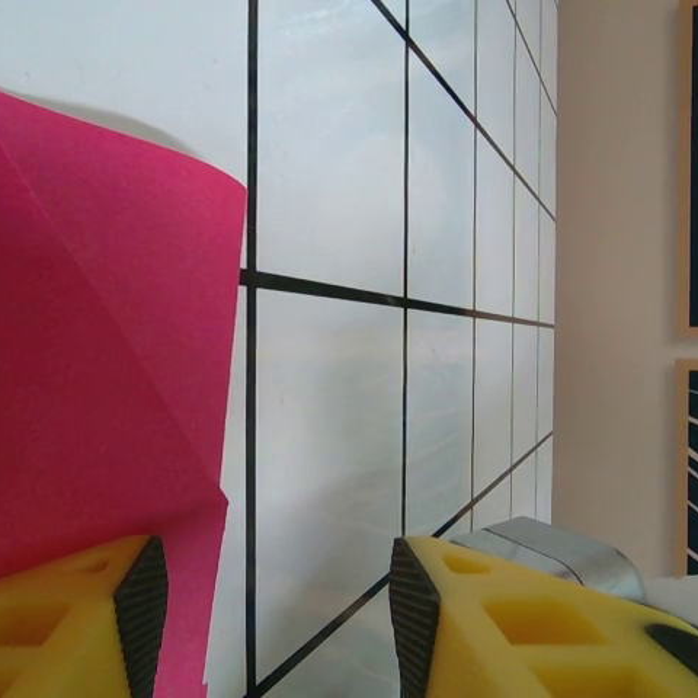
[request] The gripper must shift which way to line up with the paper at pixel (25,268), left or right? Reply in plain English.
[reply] Left, I think.
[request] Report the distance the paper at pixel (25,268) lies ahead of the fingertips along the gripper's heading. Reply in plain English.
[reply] 0.008 meters along the approach axis.
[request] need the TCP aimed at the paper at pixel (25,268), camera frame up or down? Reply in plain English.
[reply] Go up to aim at the paper at pixel (25,268).
